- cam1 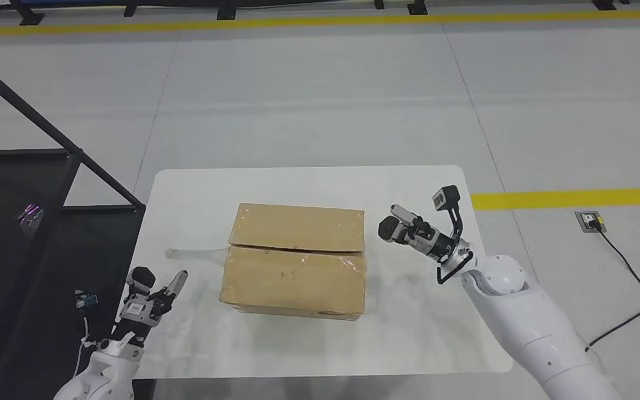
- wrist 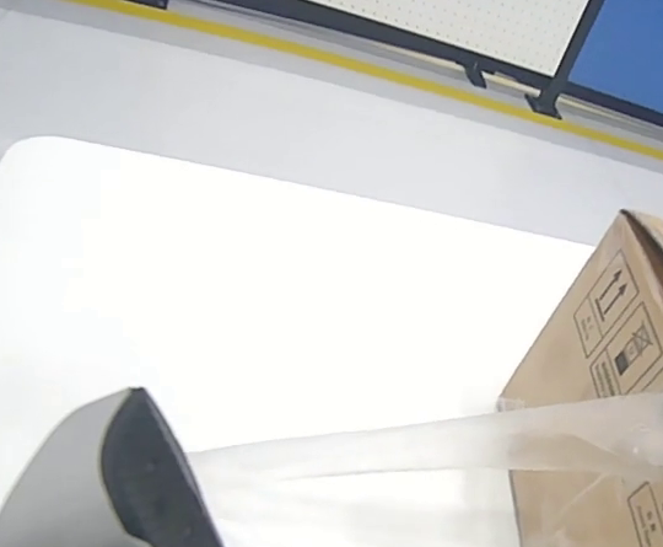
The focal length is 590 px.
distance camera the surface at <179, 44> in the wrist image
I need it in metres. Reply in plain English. The depth at the surface at <179, 44> in the wrist image is 2.10 m.
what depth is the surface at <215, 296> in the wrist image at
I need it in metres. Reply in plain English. Seen from the camera, the surface at <215, 296> in the wrist image lies at a depth of 0.41 m.
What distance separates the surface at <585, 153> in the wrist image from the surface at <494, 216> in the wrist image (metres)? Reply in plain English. The surface at <585, 153> in the wrist image and the surface at <494, 216> in the wrist image are 0.74 m apart.
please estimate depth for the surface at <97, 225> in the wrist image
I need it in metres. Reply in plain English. The depth of the surface at <97, 225> in the wrist image is 0.44 m.
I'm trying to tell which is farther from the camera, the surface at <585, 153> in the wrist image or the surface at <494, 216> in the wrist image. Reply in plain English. As for the surface at <585, 153> in the wrist image and the surface at <494, 216> in the wrist image, the farther away is the surface at <585, 153> in the wrist image.
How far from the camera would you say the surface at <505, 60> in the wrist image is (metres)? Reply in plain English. The surface at <505, 60> in the wrist image lies at roughly 2.38 m from the camera.
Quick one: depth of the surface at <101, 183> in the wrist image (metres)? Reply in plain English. From where the picture was taken, the surface at <101, 183> in the wrist image is about 0.47 m away.
